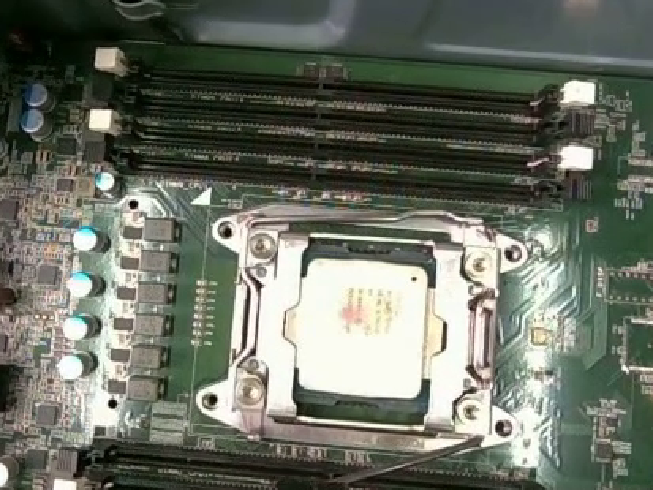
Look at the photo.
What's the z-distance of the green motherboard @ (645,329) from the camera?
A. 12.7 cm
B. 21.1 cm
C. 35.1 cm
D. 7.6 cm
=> B.
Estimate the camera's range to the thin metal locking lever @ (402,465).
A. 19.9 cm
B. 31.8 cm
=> A.
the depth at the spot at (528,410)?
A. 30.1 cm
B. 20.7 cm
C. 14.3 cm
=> B.
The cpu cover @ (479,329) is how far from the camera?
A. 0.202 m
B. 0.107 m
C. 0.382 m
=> A.
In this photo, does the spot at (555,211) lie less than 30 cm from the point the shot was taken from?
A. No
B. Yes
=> B.
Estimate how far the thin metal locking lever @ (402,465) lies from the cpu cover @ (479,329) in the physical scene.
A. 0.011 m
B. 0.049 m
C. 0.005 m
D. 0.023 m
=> B.
